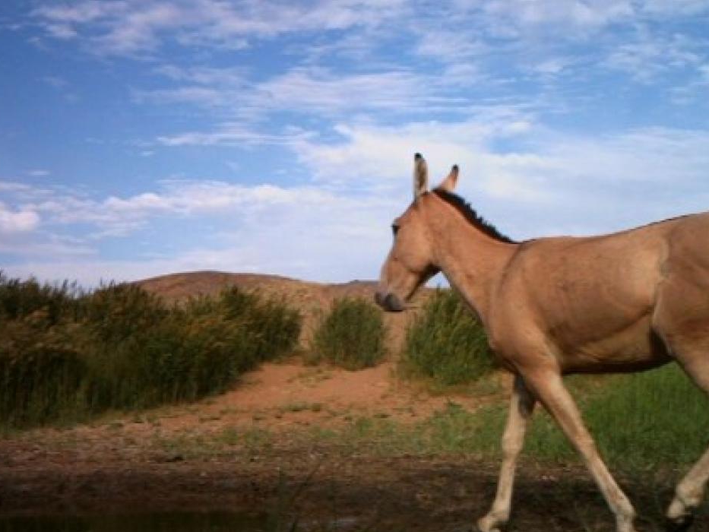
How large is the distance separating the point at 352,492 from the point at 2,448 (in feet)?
18.0

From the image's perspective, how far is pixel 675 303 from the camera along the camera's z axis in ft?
19.6

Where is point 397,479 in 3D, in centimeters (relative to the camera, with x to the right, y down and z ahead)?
(39, 193, 886)

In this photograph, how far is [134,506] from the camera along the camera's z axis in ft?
27.9

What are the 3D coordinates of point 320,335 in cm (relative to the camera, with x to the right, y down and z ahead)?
(-67, 137, 1927)

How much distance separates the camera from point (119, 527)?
7.88 m

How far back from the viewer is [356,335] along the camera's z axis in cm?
1909

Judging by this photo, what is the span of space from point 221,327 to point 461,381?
4.29 meters

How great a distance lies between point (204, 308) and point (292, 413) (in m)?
4.45

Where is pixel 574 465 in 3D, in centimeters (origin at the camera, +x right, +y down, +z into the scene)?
(219, 199, 974)

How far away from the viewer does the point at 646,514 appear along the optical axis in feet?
23.7

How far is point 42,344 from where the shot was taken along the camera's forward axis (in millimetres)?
14616

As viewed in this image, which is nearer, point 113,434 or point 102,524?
point 102,524

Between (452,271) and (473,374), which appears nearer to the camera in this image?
(452,271)

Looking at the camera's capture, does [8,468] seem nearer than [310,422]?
Yes

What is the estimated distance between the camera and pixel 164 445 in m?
12.2

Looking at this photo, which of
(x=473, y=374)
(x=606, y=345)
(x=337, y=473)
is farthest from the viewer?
(x=473, y=374)

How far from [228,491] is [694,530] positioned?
409 centimetres

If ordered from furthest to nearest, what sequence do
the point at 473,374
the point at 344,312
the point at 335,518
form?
1. the point at 344,312
2. the point at 473,374
3. the point at 335,518

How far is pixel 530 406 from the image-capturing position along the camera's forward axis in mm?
7091

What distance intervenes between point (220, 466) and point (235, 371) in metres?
7.34

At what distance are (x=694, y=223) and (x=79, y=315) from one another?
1356cm

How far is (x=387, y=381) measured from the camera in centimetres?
1710
